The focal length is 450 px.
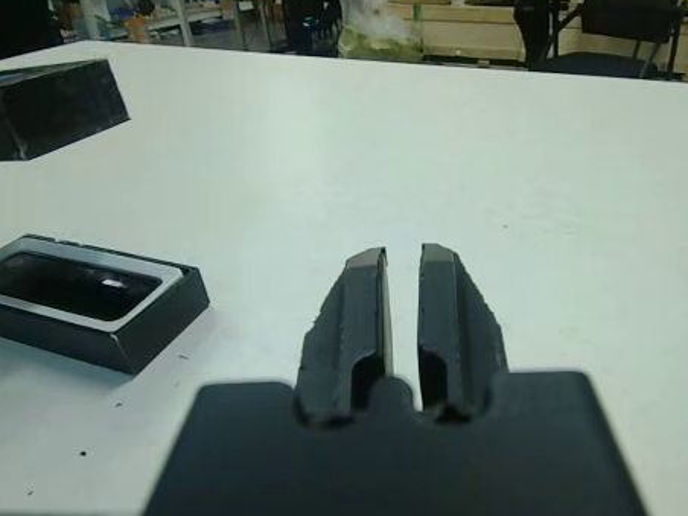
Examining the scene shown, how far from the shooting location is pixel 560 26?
6.850 ft

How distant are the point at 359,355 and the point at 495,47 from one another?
2.788 metres

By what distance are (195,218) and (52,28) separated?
7.944ft

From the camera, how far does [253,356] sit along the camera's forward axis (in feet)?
0.640

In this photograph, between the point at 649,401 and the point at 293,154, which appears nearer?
the point at 649,401

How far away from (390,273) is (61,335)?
145mm

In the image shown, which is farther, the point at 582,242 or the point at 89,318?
the point at 582,242

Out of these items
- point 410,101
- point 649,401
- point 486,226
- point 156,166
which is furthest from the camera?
point 410,101

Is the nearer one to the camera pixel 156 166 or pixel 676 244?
pixel 676 244

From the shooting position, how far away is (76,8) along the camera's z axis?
3812mm

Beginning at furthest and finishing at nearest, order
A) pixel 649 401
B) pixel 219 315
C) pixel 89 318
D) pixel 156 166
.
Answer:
pixel 156 166 > pixel 219 315 > pixel 89 318 > pixel 649 401

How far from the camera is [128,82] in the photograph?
2.042ft

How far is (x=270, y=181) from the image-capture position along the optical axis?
34.2 centimetres

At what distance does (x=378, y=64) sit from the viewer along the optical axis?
64.3 cm

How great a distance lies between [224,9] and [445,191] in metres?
5.394

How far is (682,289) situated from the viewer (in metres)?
0.202

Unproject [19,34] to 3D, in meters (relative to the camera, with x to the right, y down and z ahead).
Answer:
(-1.316, -0.911, 2.033)

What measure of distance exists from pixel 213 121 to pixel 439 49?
2.512m

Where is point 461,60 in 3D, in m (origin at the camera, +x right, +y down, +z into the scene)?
(0.682, -1.145, 2.591)

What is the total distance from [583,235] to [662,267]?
45mm

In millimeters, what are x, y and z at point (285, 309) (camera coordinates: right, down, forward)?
(-27, 25, 220)

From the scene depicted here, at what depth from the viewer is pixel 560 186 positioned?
0.302 m

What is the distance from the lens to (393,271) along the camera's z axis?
0.775 ft
